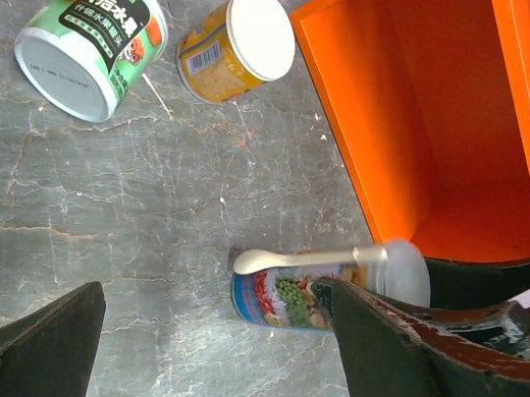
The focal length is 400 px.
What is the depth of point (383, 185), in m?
0.520
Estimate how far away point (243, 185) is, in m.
0.370
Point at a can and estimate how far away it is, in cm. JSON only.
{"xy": [242, 49], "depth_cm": 28.0}
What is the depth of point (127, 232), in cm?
29.0
